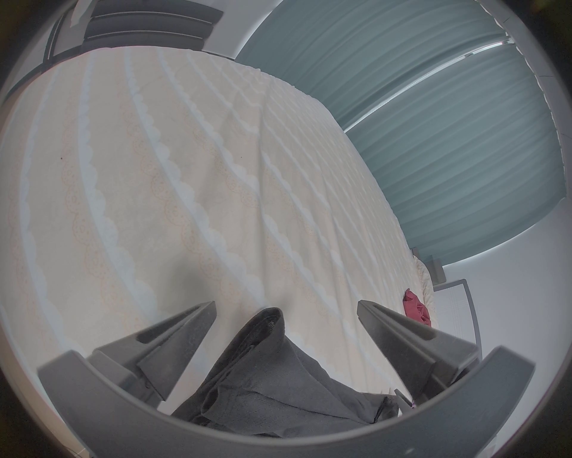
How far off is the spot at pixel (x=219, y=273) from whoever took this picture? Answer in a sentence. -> The spot at pixel (x=219, y=273) has a depth from the camera of 5.1 inches.
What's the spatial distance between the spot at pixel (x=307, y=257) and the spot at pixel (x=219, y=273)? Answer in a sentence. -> In the real scene, the spot at pixel (x=307, y=257) and the spot at pixel (x=219, y=273) are separated by 4.9 inches, point to point.
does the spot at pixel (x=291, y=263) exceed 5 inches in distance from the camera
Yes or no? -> Yes
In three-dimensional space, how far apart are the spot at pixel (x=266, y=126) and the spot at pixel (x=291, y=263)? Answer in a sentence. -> The distance separating the spot at pixel (x=266, y=126) and the spot at pixel (x=291, y=263) is roughly 10.6 inches.
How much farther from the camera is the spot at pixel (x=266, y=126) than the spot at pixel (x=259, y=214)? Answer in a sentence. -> Relative to the spot at pixel (x=259, y=214), the spot at pixel (x=266, y=126) is further back by 3.8 inches.
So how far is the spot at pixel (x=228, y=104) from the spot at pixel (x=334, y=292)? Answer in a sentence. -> The vector from the spot at pixel (x=228, y=104) to the spot at pixel (x=334, y=292) has a length of 14.9 inches.
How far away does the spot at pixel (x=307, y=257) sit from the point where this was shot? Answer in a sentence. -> In camera coordinates, the spot at pixel (x=307, y=257) has a depth of 8.5 inches.
